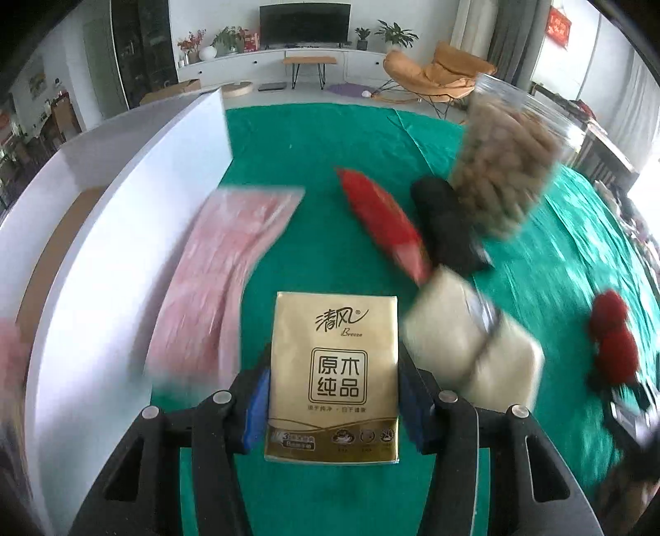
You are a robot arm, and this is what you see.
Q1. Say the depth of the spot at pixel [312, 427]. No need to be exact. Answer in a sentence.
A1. The camera is separated from the spot at pixel [312, 427] by 9 cm.

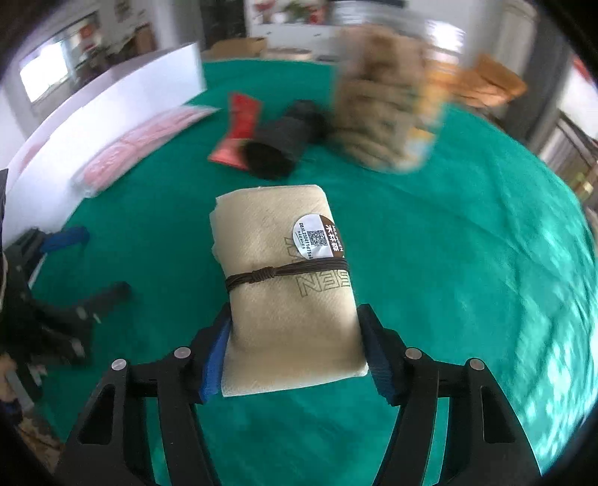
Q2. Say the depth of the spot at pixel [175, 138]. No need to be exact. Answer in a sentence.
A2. The camera is separated from the spot at pixel [175, 138] by 22 cm.

